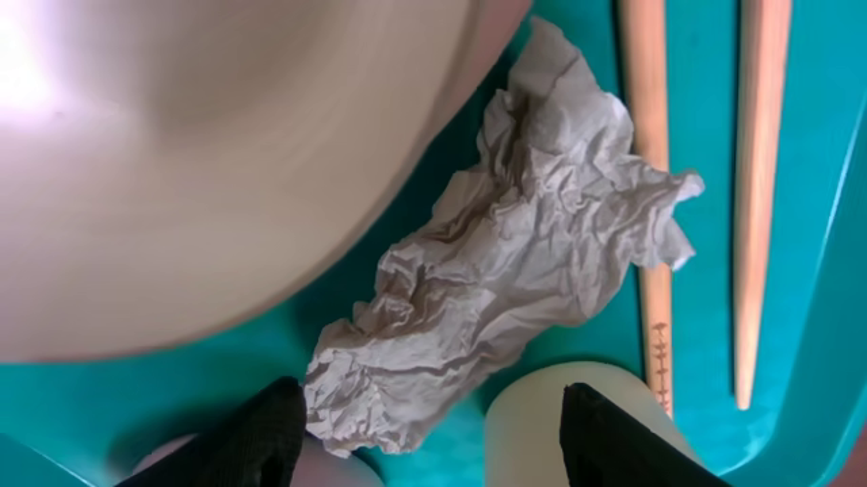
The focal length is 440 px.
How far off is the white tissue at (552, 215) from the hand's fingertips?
47 mm in a straight line.
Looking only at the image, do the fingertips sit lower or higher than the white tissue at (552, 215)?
In the image, the fingertips appear lower than the white tissue at (552, 215).
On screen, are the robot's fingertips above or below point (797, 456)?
In the image, the robot's fingertips are above point (797, 456).
